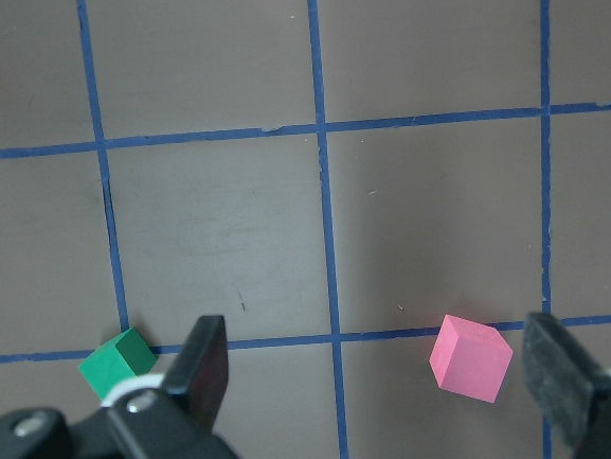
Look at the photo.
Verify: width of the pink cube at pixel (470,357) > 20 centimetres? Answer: Nope.
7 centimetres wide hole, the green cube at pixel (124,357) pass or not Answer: Yep.
